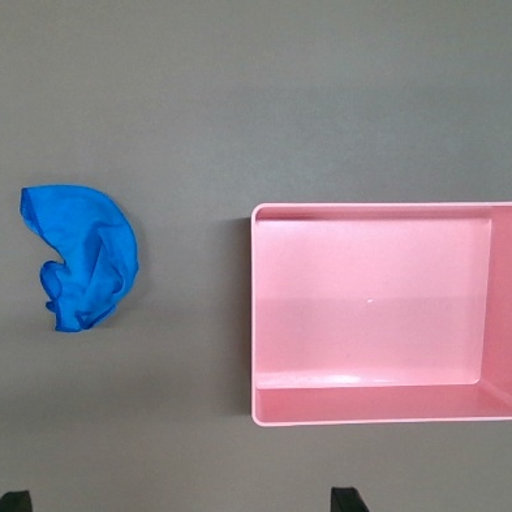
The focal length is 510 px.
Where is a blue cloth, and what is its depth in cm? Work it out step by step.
Location: (80, 222)
Endpoints: (67, 186), (104, 319)
Size in pixels = sqrt((104 - 67)^2 + (319 - 186)^2) = 138 px
Actual size: about 16.6 cm
Distance from the camera = focal length * actual size / size in pixels = 510 * 16.6 / 138 = 61.3 cm
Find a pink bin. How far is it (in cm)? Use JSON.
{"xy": [399, 312], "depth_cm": 64.0}
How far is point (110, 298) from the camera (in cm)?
60.4
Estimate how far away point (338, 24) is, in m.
0.58
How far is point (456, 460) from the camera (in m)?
0.68
